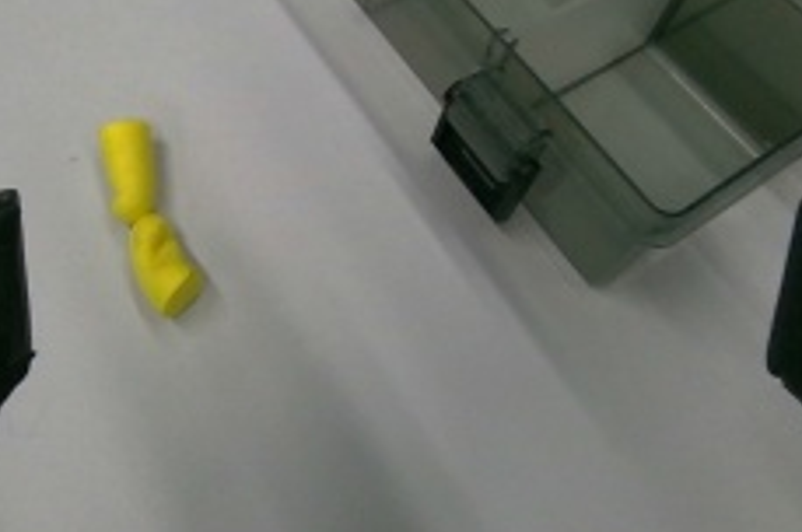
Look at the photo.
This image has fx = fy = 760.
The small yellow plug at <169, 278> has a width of 1.2 centimetres.
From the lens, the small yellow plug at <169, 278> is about 16.5 centimetres away.
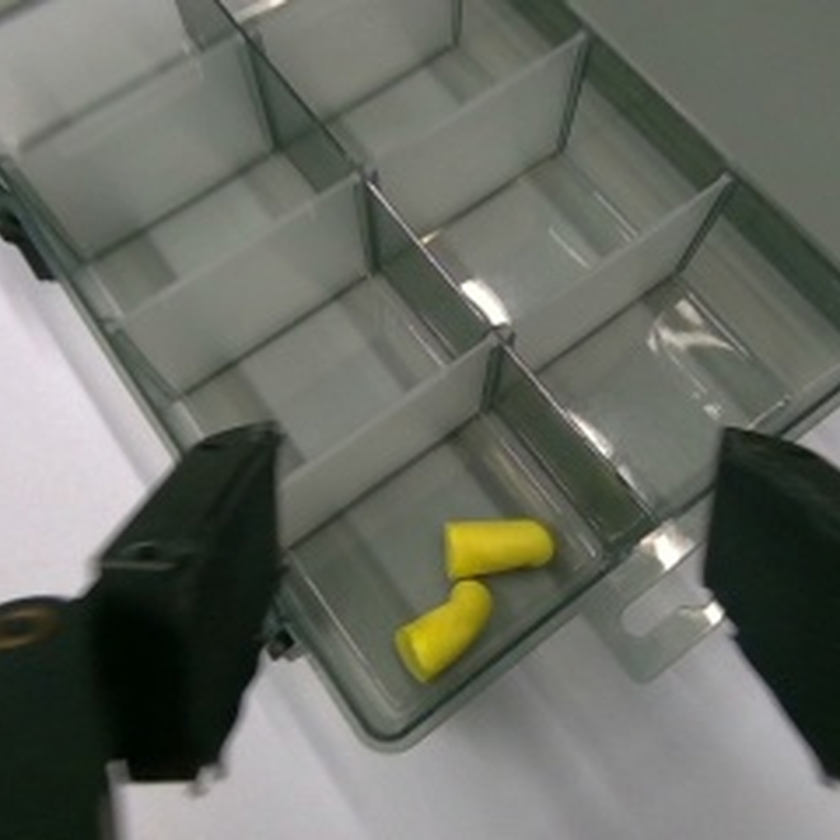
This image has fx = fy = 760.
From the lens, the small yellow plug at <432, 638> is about 16.0 centimetres away.
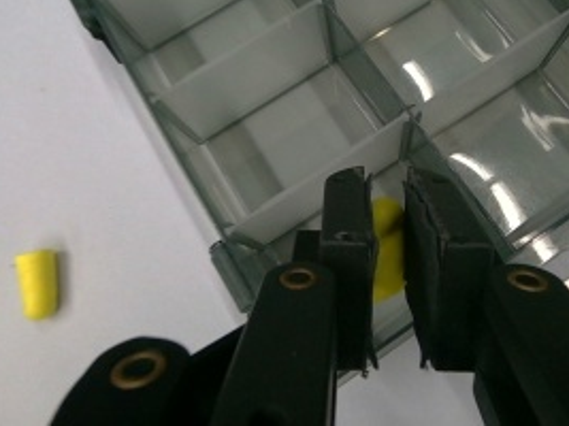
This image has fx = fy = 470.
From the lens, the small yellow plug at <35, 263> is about 16.6 centimetres away.
